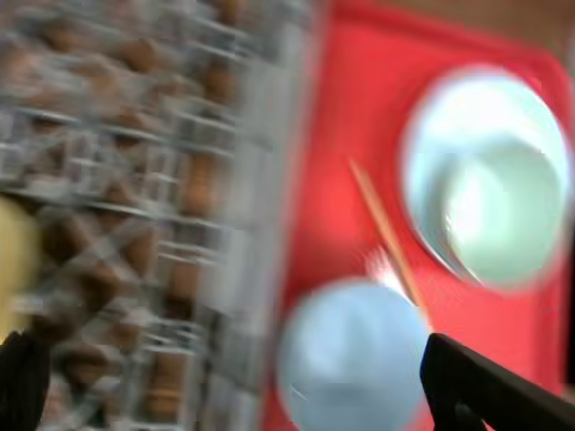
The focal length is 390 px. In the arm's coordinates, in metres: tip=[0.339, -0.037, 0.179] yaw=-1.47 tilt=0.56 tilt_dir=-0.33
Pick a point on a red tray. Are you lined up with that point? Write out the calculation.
Red tray: pixel (391, 49)
Where the gripper would land: (166, 274)
Error right in the image: about 0.187 m
Error up in the image: about 0.191 m
Image right, in the arm's axes = (cos(yaw), sin(yaw)) = (cos(-1.47), sin(-1.47)) = (0.101, -0.995)
Image up, in the arm's axes = (-sin(yaw), cos(yaw)) = (0.995, 0.101)
Move = error right * image right + error up * image up = 0.187 * (0.101, -0.995) + 0.191 * (0.995, 0.101) = (0.209, -0.167) m
New position = tip + move = (0.339, -0.037) + (0.209, -0.167) = (0.548, -0.204) m
Distance to move = sqrt(0.209^2 + (-0.167)^2) = 0.268 m
Lined up (within 0.02 m)? 0.268 >= 0.02, so no
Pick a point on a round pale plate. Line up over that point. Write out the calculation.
Round pale plate: pixel (480, 103)
Where the gripper would land: (166, 274)
Error right in the image: about 0.280 m
Error up in the image: about 0.152 m
Image right, in the arm's axes = (cos(yaw), sin(yaw)) = (cos(-1.47), sin(-1.47)) = (0.101, -0.995)
Image up, in the arm's axes = (-sin(yaw), cos(yaw)) = (0.995, 0.101)
Move = error right * image right + error up * image up = 0.280 * (0.101, -0.995) + 0.152 * (0.995, 0.101) = (0.180, -0.263) m
New position = tip + move = (0.339, -0.037) + (0.180, -0.263) = (0.519, -0.300) m
Distance to move = sqrt(0.180^2 + (-0.263)^2) = 0.319 m
Lined up to begin with (within 0.02 m)? 0.319 >= 0.02, so no
